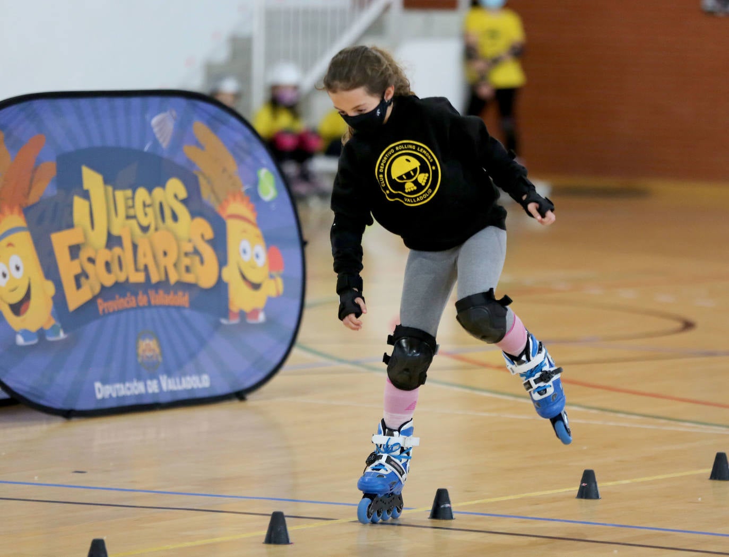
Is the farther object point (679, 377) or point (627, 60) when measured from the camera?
point (627, 60)

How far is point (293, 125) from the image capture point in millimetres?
24692

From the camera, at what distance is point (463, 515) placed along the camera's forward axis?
628cm

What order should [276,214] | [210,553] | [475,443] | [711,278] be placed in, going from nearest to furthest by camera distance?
[210,553], [475,443], [276,214], [711,278]

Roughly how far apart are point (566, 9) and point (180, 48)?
4.95m

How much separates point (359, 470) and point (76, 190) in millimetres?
2145

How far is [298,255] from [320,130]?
16.8m

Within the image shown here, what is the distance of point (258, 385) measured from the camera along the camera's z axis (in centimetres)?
956

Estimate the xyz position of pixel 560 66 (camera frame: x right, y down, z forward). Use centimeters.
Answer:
(242, -263, 2904)

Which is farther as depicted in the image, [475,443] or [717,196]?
[717,196]

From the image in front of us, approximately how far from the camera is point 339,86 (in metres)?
6.17

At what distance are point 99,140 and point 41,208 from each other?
44cm

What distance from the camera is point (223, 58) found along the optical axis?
88.8 feet

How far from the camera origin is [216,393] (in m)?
9.37

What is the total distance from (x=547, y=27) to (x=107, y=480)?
73.7 ft

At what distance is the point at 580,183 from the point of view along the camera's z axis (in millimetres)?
29750

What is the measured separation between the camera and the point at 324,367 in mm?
10545

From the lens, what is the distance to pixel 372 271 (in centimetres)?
1633

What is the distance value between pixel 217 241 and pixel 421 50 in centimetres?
1720

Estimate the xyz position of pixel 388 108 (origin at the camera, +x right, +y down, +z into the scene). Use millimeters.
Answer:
(64, -463, 6380)

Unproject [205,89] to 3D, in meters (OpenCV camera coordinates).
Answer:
(-1.82, -2.16, 26.81)

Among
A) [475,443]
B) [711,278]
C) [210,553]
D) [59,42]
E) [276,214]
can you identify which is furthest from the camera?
[59,42]

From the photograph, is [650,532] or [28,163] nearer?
[650,532]
